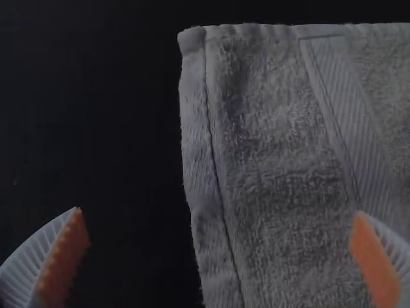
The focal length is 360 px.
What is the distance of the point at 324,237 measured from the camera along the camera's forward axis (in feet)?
0.416

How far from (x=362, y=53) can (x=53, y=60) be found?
0.161 metres

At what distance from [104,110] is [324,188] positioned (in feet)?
0.330

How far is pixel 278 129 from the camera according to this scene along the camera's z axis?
0.142 m

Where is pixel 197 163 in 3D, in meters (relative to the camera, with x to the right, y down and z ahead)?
(-0.009, 0.001, 0.138)

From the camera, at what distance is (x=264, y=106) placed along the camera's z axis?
146mm

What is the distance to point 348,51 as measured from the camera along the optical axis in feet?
0.517

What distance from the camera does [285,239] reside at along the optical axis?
12.7 cm

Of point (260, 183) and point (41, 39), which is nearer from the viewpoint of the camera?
point (260, 183)

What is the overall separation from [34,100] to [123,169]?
0.066 m

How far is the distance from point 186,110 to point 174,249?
0.188 ft

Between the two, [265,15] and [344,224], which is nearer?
[344,224]

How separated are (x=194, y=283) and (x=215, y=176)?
0.042 m

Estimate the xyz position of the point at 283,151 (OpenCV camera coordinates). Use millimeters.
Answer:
(25, -3, 139)

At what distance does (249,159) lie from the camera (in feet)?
0.453

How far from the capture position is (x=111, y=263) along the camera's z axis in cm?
12.7

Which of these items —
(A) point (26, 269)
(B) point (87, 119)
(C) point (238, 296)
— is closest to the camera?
(A) point (26, 269)

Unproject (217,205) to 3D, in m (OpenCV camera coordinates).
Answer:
(-0.001, 0.017, 0.133)

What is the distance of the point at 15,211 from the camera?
0.134 m

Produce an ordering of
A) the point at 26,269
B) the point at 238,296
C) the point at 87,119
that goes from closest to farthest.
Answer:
the point at 26,269
the point at 238,296
the point at 87,119

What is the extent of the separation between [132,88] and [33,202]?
0.069 metres

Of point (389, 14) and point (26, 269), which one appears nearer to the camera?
point (26, 269)

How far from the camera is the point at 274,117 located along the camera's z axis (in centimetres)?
14.4
